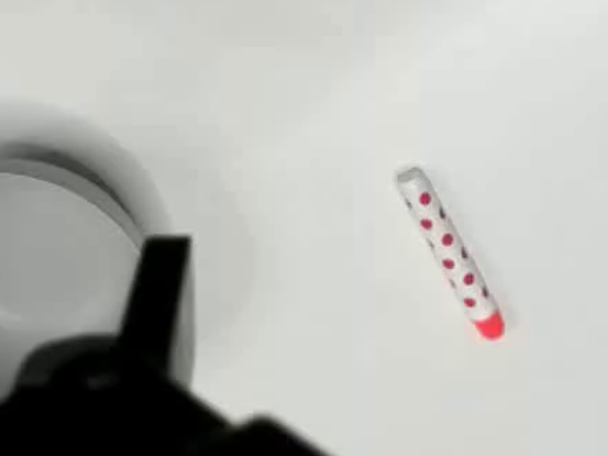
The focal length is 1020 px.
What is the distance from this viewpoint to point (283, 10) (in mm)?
565

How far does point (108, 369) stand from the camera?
11.6 cm

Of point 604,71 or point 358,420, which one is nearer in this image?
point 604,71

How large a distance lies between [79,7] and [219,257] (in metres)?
0.181

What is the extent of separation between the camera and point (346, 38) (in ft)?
1.880

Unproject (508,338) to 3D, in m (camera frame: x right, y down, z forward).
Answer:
(0.134, 0.072, 0.678)

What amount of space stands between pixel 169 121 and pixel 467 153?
179 mm

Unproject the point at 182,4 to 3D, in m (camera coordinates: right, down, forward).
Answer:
(-0.068, -0.125, 0.559)

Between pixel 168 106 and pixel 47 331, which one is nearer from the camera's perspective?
pixel 168 106

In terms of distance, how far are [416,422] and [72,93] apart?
12.78 inches

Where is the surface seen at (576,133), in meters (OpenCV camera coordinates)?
(0.161, -0.056, 0.605)

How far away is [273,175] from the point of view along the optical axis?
616 mm

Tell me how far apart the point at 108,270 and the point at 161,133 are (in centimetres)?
10.0

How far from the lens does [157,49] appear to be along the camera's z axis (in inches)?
22.50

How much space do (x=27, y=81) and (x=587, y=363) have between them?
0.405 metres

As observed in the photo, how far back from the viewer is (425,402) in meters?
0.702

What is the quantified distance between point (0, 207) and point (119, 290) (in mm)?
90

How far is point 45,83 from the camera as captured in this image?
1.888ft

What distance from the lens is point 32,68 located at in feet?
1.868

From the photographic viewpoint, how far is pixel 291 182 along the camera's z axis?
2.030 feet
